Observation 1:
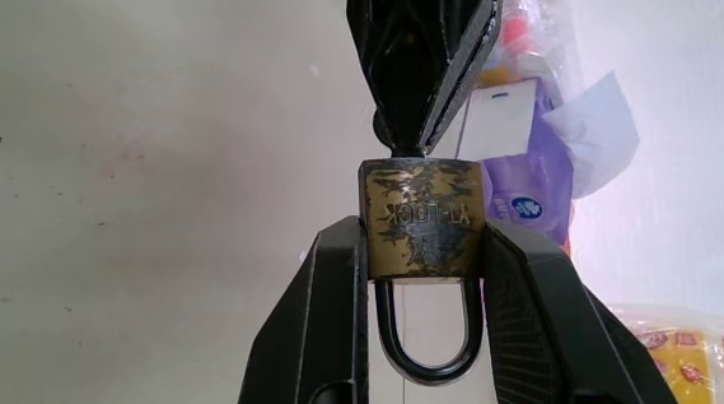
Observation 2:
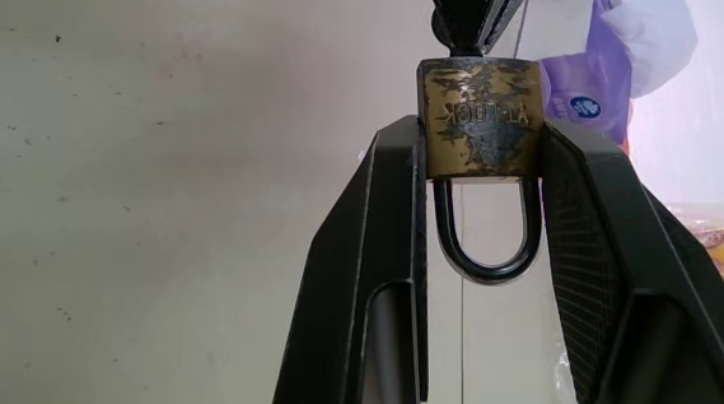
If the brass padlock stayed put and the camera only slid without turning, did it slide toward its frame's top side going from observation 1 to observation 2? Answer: No.
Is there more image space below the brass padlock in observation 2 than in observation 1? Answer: Yes.
